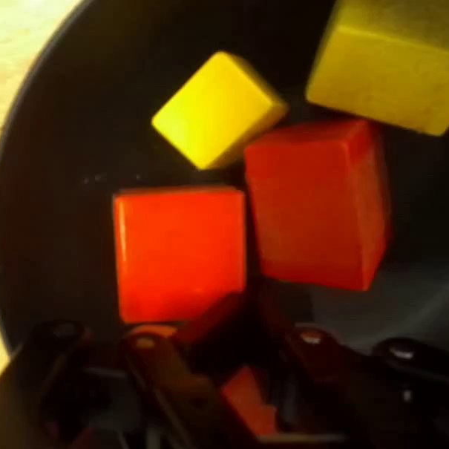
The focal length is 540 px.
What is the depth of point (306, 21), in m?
0.15
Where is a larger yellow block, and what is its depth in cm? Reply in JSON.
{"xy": [405, 70], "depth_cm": 12.4}
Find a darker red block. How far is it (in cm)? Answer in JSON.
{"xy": [312, 208], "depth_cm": 14.2}
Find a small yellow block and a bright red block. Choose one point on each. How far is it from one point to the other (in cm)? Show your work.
Small yellow block: pixel (214, 110), depth ≈ 13.9 cm
Bright red block: pixel (182, 257), depth ≈ 14.7 cm
Offset in the image plane ≈ 3.8 cm
Depth offset = 14.7 - 13.9 = 0.8 cm
Straight-line distance = √(offset in the image plane² + depth offset²) = √(3.8² + 0.8²) = 3.9 cm
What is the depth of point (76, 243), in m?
0.15
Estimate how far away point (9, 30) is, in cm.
17.9
